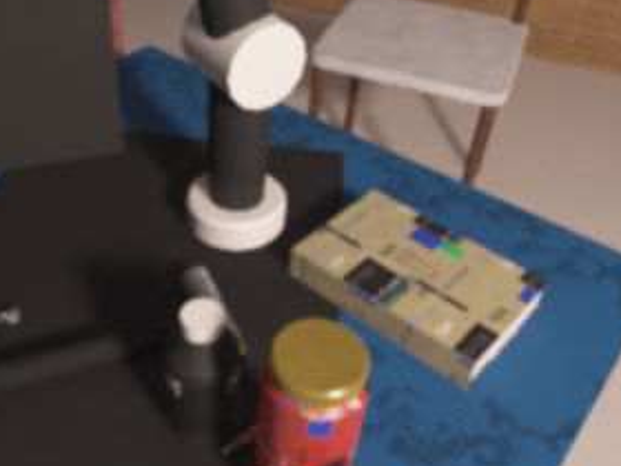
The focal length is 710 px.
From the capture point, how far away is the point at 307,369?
424 millimetres

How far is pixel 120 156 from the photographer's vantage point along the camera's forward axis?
32.56 inches

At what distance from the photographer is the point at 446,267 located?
0.686m

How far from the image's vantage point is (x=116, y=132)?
0.694 m

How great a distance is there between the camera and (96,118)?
2.217 feet

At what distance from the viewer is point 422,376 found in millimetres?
628

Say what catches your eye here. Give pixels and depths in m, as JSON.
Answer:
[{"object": "book", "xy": [418, 285], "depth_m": 0.664}]

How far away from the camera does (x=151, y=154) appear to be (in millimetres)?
836

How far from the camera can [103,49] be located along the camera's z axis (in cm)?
63.4
